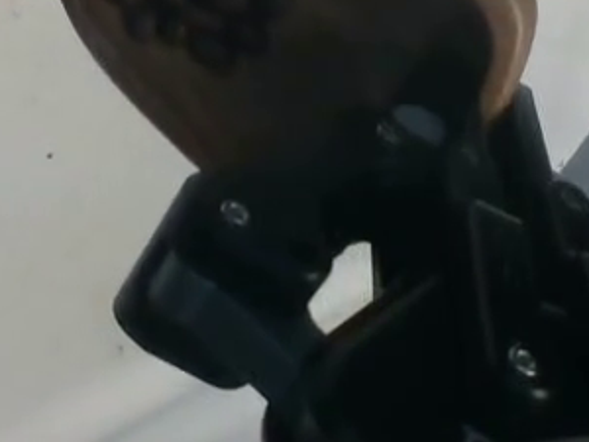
- Tell me whether point 203,421 is closer to the camera than point 85,387.
- no
- Tell me whether point 42,405 is closer to the camera than point 130,199.
- no
- Tell me whether point 42,340 is closer to the camera than point 207,399.
- yes
- Say the depth of point 73,338.
- 55.0 cm
- How far apart are point 85,387 and point 73,338 in real space, point to point?
- 4.6 cm
